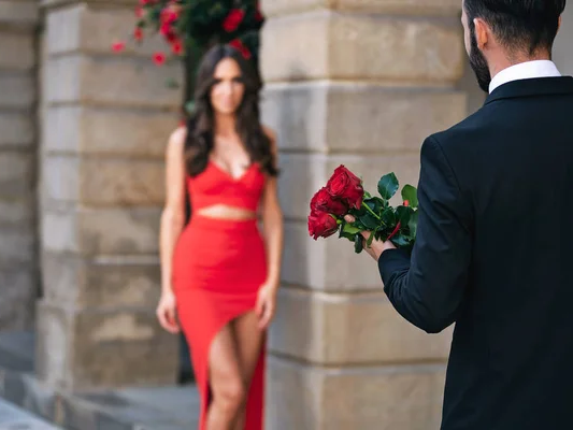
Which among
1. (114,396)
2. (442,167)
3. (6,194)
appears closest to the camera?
(442,167)

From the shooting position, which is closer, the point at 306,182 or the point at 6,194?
the point at 306,182

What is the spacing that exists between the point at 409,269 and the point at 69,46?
8459 millimetres

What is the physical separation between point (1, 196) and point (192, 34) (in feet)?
19.1

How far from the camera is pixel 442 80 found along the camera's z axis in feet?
28.5

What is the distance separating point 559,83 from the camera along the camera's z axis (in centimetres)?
387

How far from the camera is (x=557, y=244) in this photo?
3.75 metres

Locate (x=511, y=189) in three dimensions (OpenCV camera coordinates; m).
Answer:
(0.40, -0.04, 3.72)

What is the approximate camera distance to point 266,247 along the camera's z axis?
899 centimetres

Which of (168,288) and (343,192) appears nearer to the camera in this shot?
(343,192)

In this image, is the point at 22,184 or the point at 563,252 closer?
the point at 563,252

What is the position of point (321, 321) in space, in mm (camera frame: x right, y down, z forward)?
(144, 434, 8481)

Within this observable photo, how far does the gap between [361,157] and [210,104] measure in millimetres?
959

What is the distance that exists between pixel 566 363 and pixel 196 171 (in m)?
5.25

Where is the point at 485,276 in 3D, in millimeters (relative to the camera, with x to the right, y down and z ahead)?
(359, 111, 3772)

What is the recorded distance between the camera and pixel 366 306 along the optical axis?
8.51 meters

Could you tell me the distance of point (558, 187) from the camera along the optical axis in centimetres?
375

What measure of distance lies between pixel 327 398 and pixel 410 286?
15.3 feet

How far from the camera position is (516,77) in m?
3.85

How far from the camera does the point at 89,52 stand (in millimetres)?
12122

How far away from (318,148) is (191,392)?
3.84 m

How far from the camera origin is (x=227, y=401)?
855 cm

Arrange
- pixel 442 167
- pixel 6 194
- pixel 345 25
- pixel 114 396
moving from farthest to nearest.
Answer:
pixel 6 194 > pixel 114 396 > pixel 345 25 > pixel 442 167
